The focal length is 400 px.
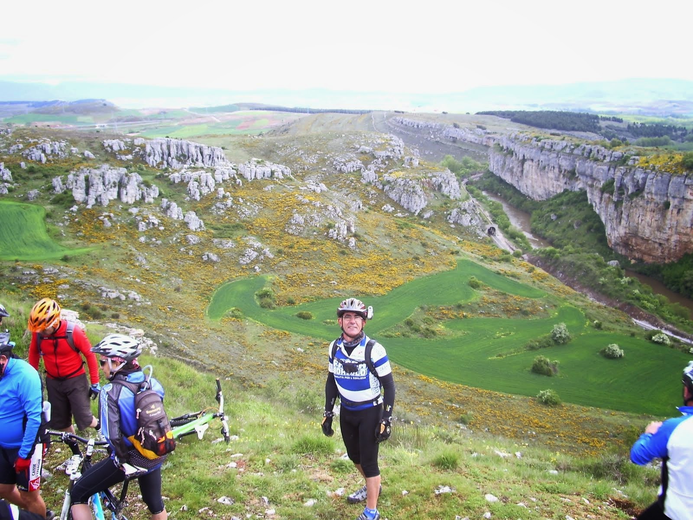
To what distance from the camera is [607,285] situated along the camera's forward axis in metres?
51.0

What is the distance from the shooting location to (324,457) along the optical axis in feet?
30.6

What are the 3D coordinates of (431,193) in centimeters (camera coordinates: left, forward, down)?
(-1453, 6888, -1133)

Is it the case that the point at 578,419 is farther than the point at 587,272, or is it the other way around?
the point at 587,272

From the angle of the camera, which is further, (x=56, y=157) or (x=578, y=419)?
(x=56, y=157)

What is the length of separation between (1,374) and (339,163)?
73.4m

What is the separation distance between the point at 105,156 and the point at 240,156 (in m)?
27.6

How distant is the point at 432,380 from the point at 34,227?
3541 cm

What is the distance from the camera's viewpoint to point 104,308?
2631 centimetres

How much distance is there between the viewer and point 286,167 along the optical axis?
67.3 meters

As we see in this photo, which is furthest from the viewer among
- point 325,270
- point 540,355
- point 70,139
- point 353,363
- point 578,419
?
point 70,139

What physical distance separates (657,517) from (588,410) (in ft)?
80.4

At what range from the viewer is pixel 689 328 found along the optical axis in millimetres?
42531

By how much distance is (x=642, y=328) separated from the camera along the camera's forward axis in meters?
40.6

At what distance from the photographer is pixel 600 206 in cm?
6800

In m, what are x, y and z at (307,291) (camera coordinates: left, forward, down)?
(3.55, 36.78, 2.92)

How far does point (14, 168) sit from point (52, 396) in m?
47.6

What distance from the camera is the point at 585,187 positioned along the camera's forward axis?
7606 centimetres

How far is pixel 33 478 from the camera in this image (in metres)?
5.77

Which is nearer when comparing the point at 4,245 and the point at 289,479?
the point at 289,479

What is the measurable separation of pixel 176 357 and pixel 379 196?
166ft

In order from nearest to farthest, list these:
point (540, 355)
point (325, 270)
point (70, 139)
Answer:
point (540, 355)
point (325, 270)
point (70, 139)

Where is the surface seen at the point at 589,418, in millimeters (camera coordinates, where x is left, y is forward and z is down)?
(-14543, 24047, 9509)
